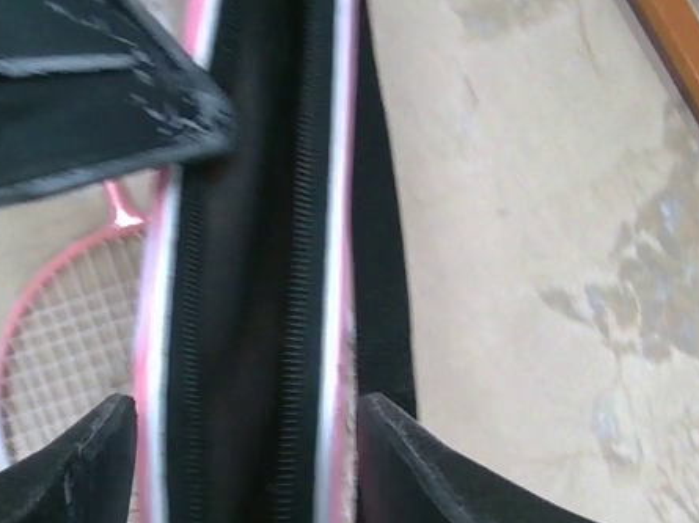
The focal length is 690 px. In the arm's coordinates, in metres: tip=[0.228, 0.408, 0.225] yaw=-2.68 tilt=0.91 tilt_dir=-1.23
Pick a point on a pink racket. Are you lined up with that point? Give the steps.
Pink racket: pixel (62, 360)
Spot straight below the gripper: (232, 397)
Error right in the image ~ -0.066 m
Error up in the image ~ 0.004 m
Image right, in the arm's axes = (cos(yaw), sin(yaw)) = (cos(-2.68), sin(-2.68)) = (-0.895, -0.445)
Image up, in the arm's axes = (-sin(yaw), cos(yaw)) = (0.445, -0.895)
Move = error right * image right + error up * image up = -0.066 * (-0.895, -0.445) + 0.004 * (0.445, -0.895) = (0.061, 0.026) m
Target = tip + move = (0.228, 0.408) + (0.061, 0.026) = (0.289, 0.434) m
Distance to move = sqrt(0.061**2 + 0.026**2) = 0.066 m
Lined up (within 0.02 m)? 0.066 >= 0.02, so no
